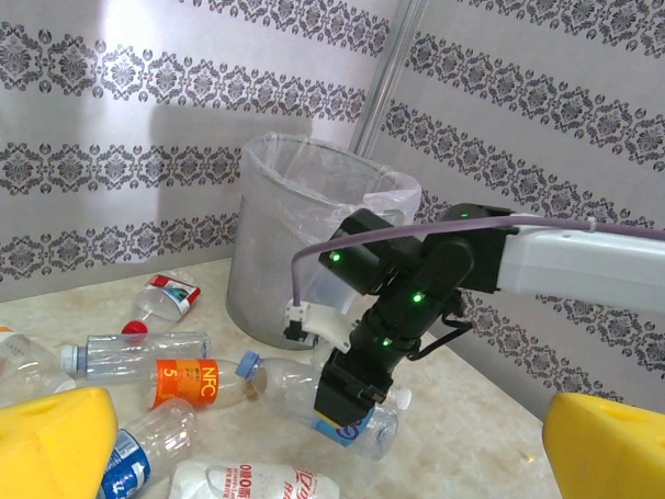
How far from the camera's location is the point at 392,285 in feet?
1.331

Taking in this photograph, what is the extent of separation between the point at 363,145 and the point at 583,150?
427mm

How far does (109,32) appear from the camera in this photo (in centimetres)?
52.4

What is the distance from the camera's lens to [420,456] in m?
0.606

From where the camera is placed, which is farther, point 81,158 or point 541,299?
point 541,299

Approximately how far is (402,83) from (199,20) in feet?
1.450

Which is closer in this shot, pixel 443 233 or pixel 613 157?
pixel 443 233

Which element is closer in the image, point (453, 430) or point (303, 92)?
point (453, 430)

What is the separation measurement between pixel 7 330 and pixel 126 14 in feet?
1.330

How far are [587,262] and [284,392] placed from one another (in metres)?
0.350

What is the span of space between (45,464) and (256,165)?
535 mm

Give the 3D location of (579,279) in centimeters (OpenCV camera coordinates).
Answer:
(18.9, 2.3, 33.0)

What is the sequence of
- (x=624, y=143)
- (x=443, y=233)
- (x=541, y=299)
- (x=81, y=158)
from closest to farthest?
(x=443, y=233) < (x=81, y=158) < (x=624, y=143) < (x=541, y=299)

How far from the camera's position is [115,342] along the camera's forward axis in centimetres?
54.7

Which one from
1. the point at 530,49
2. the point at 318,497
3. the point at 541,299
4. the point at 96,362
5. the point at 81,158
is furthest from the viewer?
the point at 541,299

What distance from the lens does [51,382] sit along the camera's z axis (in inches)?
18.83

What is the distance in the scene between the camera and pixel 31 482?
0.068 meters

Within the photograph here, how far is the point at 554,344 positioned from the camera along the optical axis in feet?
2.513

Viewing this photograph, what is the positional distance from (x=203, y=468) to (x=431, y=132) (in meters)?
0.707

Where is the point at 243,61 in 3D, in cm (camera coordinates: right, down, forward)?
(-14.0, -29.3, 67.4)

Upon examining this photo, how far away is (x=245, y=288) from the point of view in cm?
68.2

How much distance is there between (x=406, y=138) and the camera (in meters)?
0.902

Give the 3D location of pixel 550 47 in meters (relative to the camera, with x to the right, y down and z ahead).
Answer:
(0.351, -0.325, 0.698)
